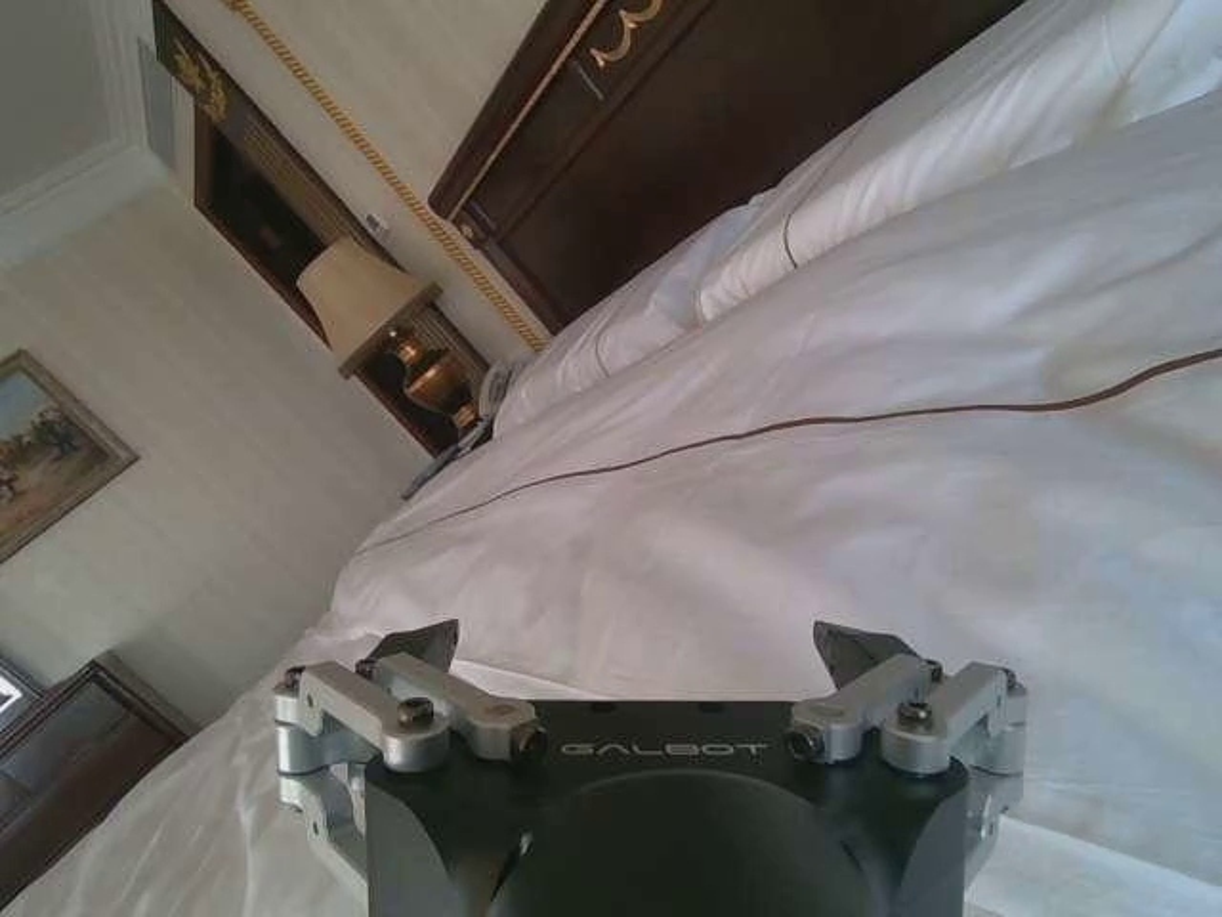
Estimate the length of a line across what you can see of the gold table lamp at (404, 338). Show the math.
Real size ~ 58.3 cm
Edge pixels: (298, 278), (463, 371)
Size in the image = sqrt((463 - 298)**2 + (371 - 278)**2) = 189 px
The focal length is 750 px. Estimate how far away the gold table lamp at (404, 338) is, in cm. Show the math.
Depth = focal length * real size / size in the image = 750 * 58.3 / 189 = 231.3 cm
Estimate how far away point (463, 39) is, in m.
1.66
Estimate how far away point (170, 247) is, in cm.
333.2
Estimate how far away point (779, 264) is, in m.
0.91
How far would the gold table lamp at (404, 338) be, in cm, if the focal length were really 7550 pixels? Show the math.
Depth = focal length * real size / size in the image = 7550 * 58.3 / 189 = 2328.9 cm
